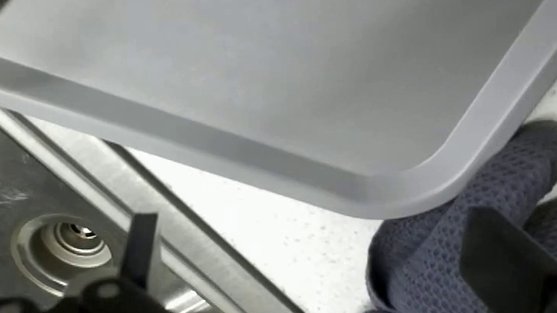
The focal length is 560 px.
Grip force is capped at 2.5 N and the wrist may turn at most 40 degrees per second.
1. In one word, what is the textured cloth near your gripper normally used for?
Drying
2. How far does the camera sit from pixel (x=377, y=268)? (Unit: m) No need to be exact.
0.35
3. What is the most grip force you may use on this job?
2.5 N
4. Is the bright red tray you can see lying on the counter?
The tray is grey, not red.
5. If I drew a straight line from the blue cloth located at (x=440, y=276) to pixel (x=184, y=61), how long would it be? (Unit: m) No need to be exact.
0.18
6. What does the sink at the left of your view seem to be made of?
The sink seems to be made of stainless steel.
